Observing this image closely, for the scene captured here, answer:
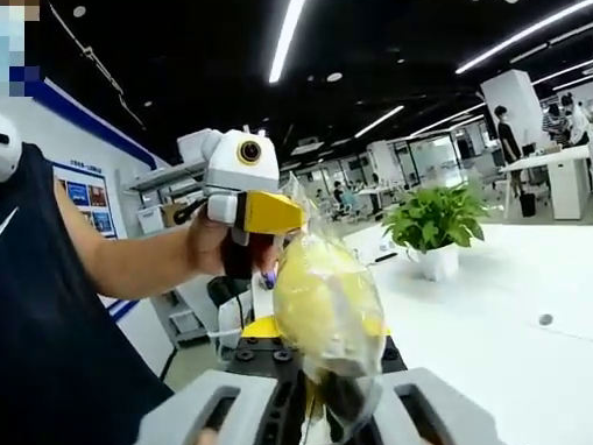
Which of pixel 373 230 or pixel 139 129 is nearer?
pixel 373 230

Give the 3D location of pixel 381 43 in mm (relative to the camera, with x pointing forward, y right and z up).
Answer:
(2282, 1001, 2178)

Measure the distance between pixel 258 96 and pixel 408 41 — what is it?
2.20 meters

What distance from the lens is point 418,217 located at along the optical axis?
685 millimetres

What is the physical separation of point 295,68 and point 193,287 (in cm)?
268.6

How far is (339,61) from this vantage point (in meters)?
2.63

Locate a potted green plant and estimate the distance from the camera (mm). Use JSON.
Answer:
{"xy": [438, 225], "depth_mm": 656}

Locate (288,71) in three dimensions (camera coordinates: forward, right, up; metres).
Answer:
(2.688, -0.138, 1.896)

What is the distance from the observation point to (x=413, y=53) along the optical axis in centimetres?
249.6

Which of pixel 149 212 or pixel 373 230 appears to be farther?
pixel 149 212

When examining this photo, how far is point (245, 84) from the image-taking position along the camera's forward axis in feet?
8.98

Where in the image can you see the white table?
[548, 360]

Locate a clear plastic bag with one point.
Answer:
(327, 306)

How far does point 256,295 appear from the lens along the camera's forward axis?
1.26m

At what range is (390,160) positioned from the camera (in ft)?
17.37

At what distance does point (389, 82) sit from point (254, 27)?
2.61 meters

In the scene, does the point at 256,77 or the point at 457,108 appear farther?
the point at 457,108

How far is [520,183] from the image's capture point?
2.61m

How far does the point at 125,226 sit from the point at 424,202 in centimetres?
259.1

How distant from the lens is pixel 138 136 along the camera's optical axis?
2729mm
